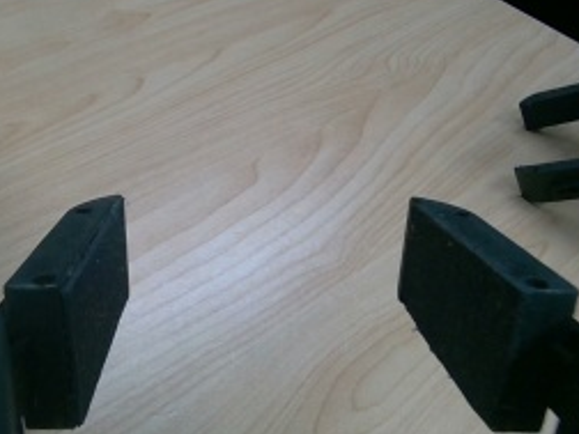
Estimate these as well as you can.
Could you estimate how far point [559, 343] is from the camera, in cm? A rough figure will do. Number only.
7
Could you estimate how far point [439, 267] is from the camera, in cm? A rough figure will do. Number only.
9
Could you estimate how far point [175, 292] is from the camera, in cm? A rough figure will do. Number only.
22
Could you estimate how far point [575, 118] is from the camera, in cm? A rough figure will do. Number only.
34
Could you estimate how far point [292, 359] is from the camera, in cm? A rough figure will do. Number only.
22
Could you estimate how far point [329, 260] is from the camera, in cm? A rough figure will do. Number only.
25
